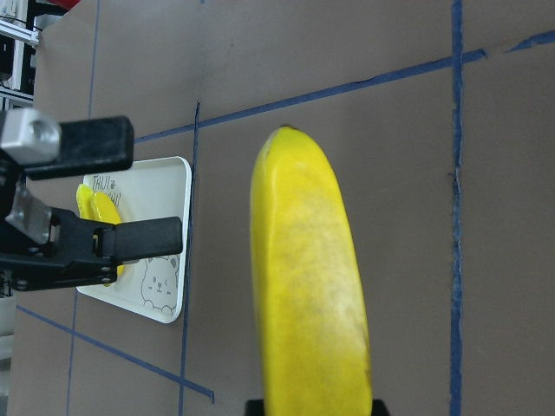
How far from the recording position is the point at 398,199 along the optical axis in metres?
0.405

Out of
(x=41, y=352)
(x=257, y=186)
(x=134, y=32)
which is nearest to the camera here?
(x=257, y=186)

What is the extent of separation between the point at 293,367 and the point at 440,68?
1.187 ft

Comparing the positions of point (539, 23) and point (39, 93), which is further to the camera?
point (39, 93)

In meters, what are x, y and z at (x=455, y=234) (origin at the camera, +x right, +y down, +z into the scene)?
(0.162, 0.025, 0.366)

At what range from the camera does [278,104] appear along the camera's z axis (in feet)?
1.726

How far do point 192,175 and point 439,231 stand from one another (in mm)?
394

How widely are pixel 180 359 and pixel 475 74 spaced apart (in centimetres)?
55.0

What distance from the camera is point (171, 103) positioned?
695 millimetres

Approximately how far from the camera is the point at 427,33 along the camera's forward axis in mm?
400

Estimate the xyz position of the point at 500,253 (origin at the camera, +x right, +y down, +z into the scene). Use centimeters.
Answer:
(18.9, 4.0, 34.0)

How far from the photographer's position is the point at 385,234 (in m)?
0.411

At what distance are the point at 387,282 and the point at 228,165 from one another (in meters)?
0.289

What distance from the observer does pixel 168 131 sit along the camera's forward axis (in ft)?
2.278

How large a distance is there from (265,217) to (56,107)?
1127mm

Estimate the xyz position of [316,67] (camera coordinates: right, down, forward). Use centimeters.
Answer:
(4.6, -17.1, 49.0)

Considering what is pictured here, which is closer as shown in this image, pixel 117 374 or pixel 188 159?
pixel 188 159

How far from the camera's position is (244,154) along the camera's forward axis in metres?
0.563

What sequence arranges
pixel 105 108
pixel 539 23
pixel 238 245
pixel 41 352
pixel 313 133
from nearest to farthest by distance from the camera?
pixel 539 23 → pixel 313 133 → pixel 238 245 → pixel 105 108 → pixel 41 352

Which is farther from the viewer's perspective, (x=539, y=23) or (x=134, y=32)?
(x=134, y=32)

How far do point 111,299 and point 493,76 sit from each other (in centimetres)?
71.7

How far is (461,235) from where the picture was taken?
0.363 meters

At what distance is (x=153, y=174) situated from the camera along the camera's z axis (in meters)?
0.711
